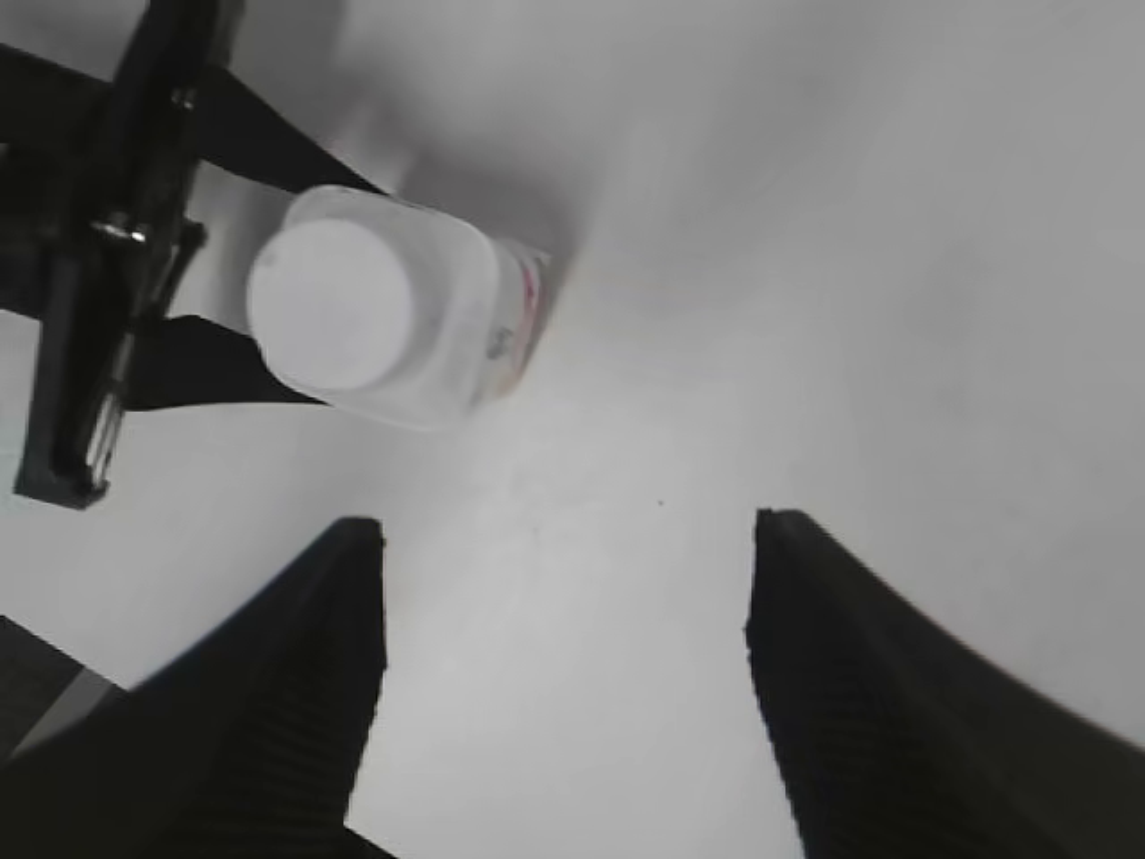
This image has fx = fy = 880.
Question: Is the small round white plastic cap's width under 0.023 m?
Answer: No

